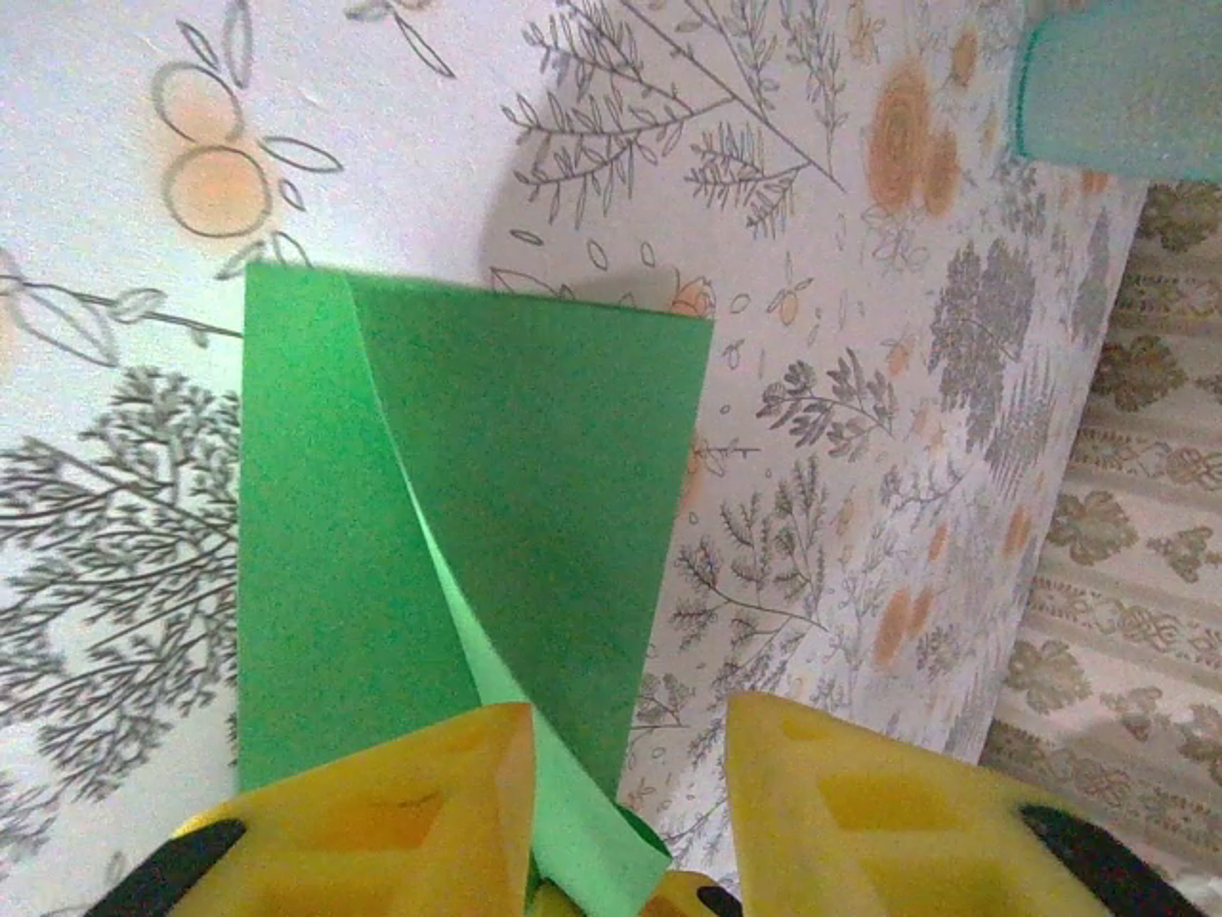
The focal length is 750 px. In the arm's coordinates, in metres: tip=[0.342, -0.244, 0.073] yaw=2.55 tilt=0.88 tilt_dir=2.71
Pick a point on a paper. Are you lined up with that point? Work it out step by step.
Paper: pixel (464, 457)
Going straight down, the gripper lands at: (397, 605)
Error right in the picture ≈ 0.015 m
Error up in the picture ≈ 0.022 m
Picture right, in the arm's axes = (cos(yaw), sin(yaw)) = (cos(2.55), sin(2.55)) = (-0.830, 0.558)
Picture up, in the arm's axes = (-sin(yaw), cos(yaw)) = (-0.558, -0.830)
Move = error right × picture right + error up × picture up = 0.015 × (-0.830, 0.558) + 0.022 × (-0.558, -0.830) = (-0.025, -0.010) m
Target = tip + move = (0.342, -0.244) + (-0.025, -0.010) = (0.317, -0.254) m
Distance to move = √((-0.025)² + (-0.010)²) = 0.027 m
Lined up (within 0.02 m)? 0.027 ≥ 0.02, so no
